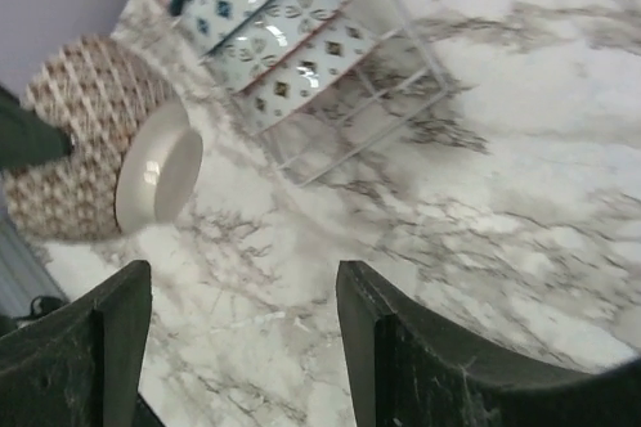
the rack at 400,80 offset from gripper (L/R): 12.6 cm to the right.
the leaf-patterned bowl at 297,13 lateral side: Right.
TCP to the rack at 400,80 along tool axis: 27.9 cm.
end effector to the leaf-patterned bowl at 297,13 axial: 22.4 cm.
